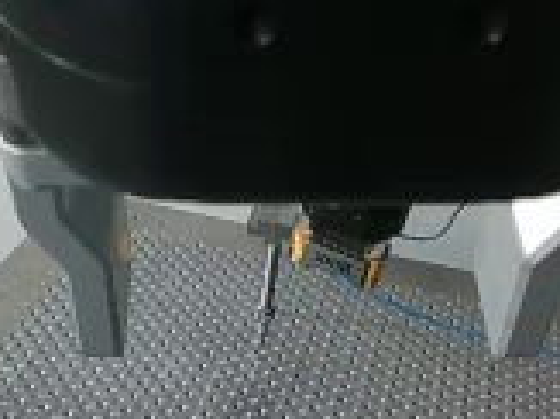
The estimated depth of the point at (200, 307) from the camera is 95 centimetres.
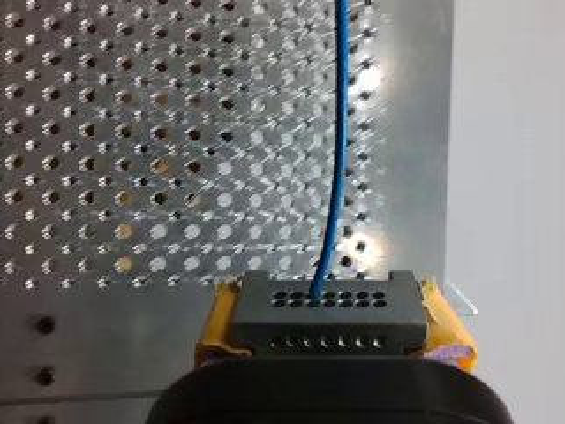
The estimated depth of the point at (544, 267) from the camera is 40 centimetres.
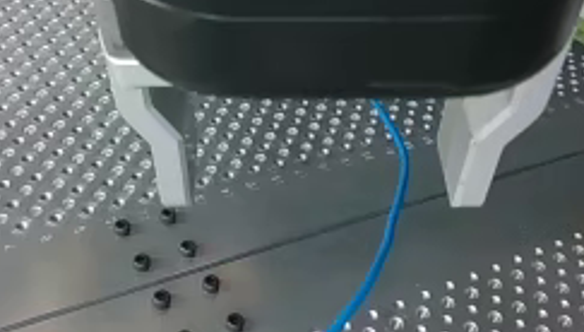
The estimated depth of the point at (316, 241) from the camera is 47 centimetres.
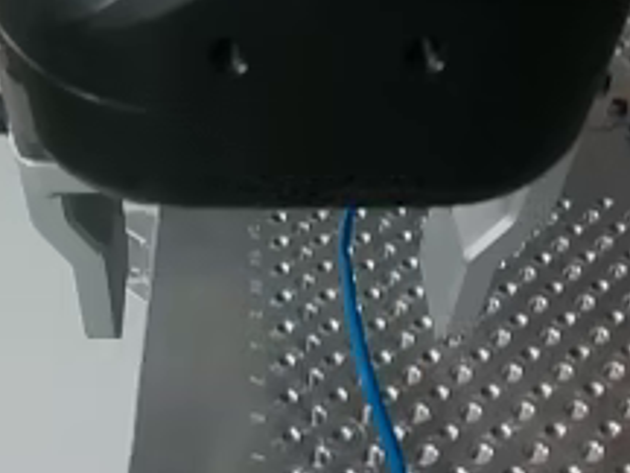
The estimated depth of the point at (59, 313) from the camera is 140 centimetres.
